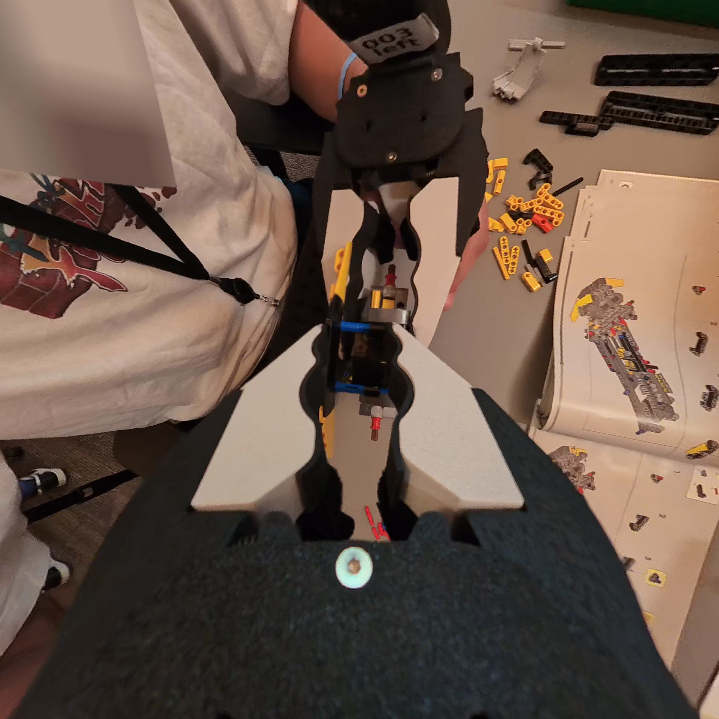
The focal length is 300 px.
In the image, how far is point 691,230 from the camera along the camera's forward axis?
30.8cm

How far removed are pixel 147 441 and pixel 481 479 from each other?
0.559 metres

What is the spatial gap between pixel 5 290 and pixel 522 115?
1.635 ft

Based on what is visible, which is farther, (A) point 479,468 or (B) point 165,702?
(A) point 479,468

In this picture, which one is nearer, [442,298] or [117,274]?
[442,298]

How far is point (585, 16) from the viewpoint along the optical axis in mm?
320

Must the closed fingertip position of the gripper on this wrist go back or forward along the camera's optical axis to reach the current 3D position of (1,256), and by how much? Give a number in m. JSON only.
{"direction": "forward", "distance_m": 0.051}

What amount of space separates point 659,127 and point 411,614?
1.596 ft

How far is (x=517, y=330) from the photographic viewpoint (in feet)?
1.142

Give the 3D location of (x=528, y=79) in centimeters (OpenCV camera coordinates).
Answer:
(18.0, -29.9, 32.2)

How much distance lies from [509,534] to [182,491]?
0.068m

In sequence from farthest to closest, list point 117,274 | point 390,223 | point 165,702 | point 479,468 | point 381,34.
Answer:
point 117,274
point 390,223
point 381,34
point 479,468
point 165,702

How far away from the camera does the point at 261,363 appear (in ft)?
1.518

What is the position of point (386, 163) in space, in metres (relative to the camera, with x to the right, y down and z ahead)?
(0.015, -0.107, 0.165)

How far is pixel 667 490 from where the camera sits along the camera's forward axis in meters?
0.319

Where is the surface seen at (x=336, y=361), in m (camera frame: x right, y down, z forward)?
(-0.012, 0.001, 0.154)

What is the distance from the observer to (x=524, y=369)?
0.348 metres

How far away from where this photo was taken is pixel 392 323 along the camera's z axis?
0.433 feet

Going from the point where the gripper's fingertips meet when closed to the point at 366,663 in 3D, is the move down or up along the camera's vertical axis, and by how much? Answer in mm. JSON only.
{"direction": "down", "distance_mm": 56}

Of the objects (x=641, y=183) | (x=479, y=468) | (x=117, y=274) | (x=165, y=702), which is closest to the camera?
(x=165, y=702)

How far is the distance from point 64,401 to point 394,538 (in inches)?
14.84

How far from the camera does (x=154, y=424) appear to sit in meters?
0.432

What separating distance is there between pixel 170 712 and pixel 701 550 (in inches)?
19.62

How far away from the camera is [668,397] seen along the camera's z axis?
285mm

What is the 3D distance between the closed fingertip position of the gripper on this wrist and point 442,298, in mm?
51

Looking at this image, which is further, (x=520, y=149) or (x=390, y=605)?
(x=520, y=149)

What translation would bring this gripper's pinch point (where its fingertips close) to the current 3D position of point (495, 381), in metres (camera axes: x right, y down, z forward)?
(0.161, 0.041, 0.203)
